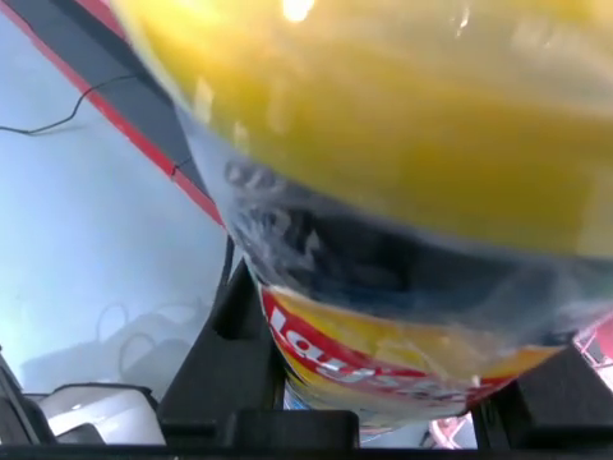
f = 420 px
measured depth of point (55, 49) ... 1.45 metres.
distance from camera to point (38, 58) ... 1.56 metres.
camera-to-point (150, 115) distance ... 1.28 metres.
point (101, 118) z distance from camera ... 1.39 metres.
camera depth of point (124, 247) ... 1.18 metres.
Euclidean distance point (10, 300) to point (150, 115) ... 0.62 metres.
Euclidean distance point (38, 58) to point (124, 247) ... 0.89 metres.
